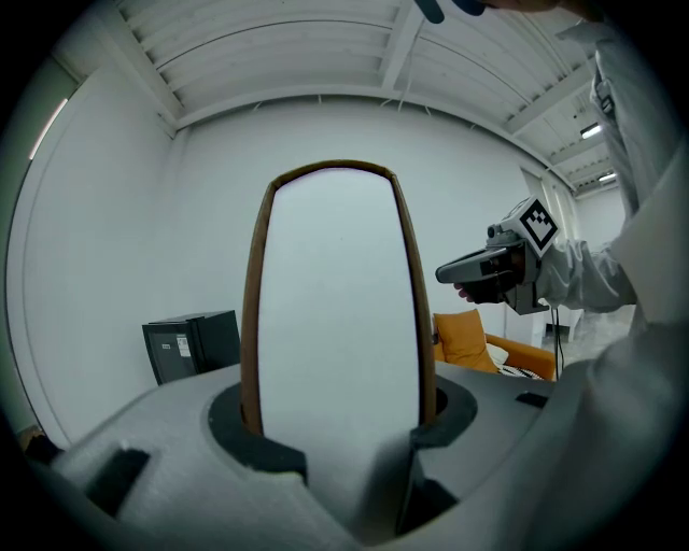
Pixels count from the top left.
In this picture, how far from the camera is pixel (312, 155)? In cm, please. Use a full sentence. The distance from the camera to pixel (312, 155) is 100.9 cm.
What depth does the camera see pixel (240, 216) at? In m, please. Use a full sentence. Along the camera's viewing axis, pixel (240, 216) is 0.938 m out.
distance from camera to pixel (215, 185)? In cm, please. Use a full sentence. Pixel (215, 185) appears at a camera distance of 91.6 cm.
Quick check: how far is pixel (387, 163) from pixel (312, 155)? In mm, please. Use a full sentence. Measured in 3D, the distance from pixel (387, 163) to pixel (312, 155) is 556 mm.
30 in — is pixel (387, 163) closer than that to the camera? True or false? false
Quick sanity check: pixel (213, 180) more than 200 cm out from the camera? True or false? false
